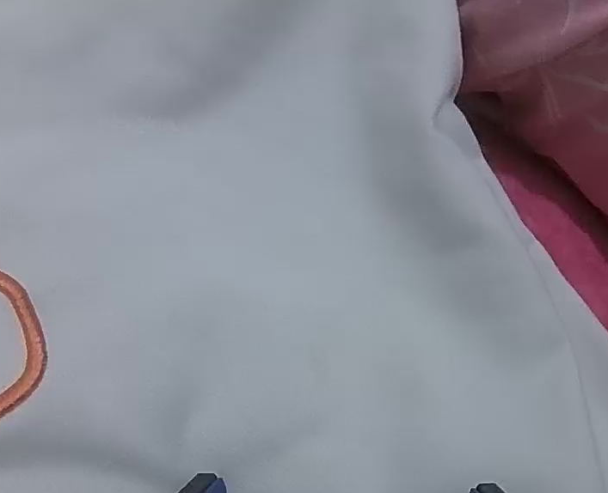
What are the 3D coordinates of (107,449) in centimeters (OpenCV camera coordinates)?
(-4.3, 4.2, 12.9)

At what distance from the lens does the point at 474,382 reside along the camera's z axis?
0.156m

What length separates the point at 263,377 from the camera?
5.78 inches

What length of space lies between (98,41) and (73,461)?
0.119 m

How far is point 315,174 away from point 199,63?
1.93 inches

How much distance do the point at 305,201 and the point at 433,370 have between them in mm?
57

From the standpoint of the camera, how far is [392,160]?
0.608ft

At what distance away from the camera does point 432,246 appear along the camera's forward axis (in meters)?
0.174

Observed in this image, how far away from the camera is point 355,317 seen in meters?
0.159

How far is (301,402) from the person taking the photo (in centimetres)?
14.6

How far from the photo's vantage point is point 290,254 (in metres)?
0.165

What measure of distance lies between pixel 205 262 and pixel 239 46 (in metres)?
0.074

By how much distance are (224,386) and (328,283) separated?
38 millimetres

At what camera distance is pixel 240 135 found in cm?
18.3

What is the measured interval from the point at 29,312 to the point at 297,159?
8.4 centimetres

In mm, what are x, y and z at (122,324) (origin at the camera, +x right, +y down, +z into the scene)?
(-42, 17, 145)

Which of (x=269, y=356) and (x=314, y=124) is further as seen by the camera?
(x=314, y=124)

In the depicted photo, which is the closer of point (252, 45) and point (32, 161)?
point (32, 161)

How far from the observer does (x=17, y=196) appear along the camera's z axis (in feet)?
0.504

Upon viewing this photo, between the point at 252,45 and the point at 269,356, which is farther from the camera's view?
the point at 252,45

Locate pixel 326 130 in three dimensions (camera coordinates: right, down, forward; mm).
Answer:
(6, -34, 190)
